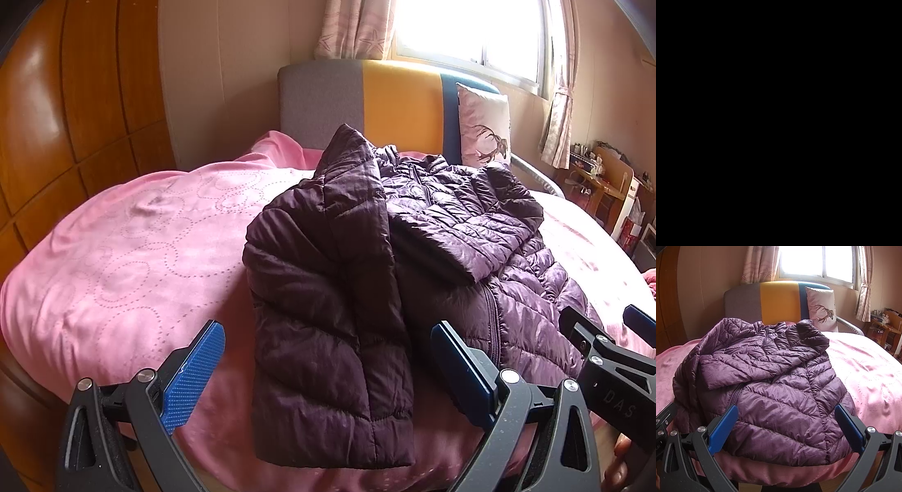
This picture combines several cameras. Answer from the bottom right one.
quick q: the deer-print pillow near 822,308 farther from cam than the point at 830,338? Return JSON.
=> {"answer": true}
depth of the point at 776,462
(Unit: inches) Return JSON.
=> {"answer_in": 4.7}
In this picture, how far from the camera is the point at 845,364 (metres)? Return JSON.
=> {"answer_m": 0.305}
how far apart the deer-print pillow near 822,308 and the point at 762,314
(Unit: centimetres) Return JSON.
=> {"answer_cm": 59.3}
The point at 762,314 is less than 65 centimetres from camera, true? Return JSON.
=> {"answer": false}
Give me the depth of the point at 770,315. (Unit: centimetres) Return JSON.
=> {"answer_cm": 107.7}
